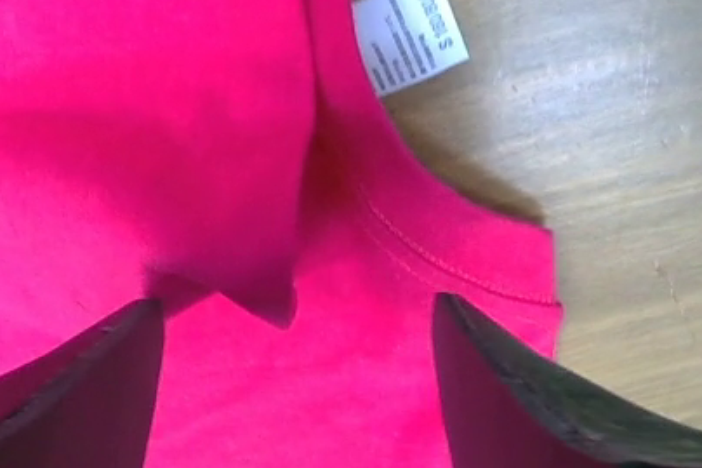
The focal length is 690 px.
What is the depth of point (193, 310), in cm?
21.5
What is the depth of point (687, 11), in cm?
16.2
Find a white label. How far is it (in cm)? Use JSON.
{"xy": [407, 32], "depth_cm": 17.0}
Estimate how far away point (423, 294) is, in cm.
20.4
